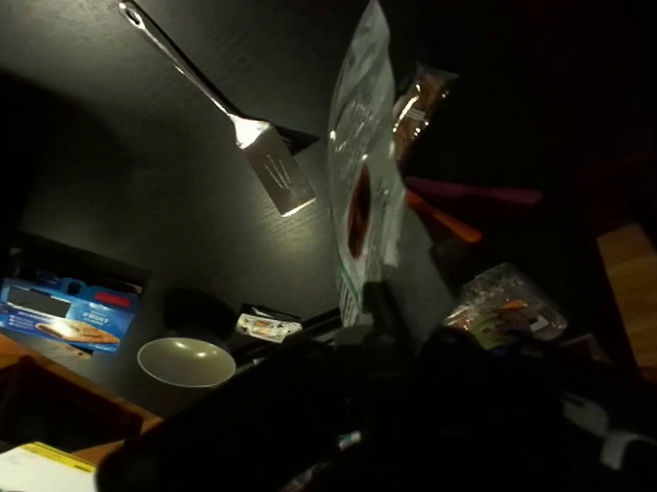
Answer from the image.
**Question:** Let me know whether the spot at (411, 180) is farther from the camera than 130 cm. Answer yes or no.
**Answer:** no

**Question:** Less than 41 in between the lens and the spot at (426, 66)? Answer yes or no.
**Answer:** yes

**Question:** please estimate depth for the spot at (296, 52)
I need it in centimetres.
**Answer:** Depth: 52.4 cm.

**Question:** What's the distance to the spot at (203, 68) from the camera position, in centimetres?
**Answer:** Somewhere near 53.3 cm.

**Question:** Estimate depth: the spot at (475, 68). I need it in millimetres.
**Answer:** About 543 mm.

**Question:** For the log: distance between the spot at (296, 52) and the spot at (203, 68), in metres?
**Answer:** Just about 0.099 m.

